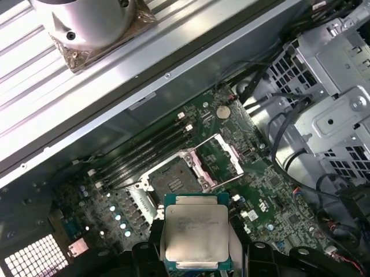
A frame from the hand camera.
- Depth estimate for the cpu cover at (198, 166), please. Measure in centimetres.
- approximately 31.8 centimetres
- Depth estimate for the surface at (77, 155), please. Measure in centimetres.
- approximately 27.4 centimetres
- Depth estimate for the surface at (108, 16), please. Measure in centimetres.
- approximately 31.5 centimetres
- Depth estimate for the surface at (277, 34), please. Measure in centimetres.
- approximately 28.5 centimetres
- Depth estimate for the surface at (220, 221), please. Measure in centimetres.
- approximately 15.4 centimetres
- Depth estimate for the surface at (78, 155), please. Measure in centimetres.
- approximately 27.5 centimetres
